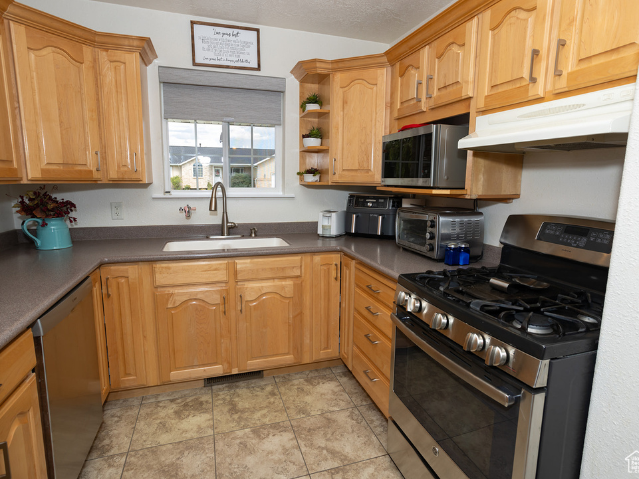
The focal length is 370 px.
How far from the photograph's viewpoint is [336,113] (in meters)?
2.53

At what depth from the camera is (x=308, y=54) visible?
9.26 feet

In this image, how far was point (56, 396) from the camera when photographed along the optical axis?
1348mm

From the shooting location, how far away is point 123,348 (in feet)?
6.91

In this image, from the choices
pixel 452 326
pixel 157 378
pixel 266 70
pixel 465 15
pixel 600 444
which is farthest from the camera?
pixel 266 70

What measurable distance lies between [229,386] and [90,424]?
2.74 ft

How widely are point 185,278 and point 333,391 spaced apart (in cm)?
115

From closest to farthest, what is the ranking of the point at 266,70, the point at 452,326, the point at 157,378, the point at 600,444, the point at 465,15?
1. the point at 600,444
2. the point at 452,326
3. the point at 465,15
4. the point at 157,378
5. the point at 266,70

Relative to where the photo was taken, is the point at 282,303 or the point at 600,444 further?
the point at 282,303

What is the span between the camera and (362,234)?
2.70 m

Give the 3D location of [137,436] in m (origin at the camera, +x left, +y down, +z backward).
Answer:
(0.95, 1.03, -1.90)

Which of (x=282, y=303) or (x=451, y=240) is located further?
(x=282, y=303)

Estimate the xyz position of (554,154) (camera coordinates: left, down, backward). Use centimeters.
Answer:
(-107, -39, -168)

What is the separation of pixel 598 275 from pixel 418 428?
916 mm

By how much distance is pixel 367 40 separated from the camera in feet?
9.72

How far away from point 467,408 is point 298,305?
131 centimetres

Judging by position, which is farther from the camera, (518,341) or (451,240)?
(451,240)

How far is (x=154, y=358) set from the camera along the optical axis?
7.09 ft

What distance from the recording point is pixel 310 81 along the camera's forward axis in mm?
2759

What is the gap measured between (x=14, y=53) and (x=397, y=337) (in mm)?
2371

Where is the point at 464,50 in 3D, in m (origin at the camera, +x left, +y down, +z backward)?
(-0.69, -0.91, -1.77)

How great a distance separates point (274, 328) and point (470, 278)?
1.27 m

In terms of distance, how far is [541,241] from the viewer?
1618 mm
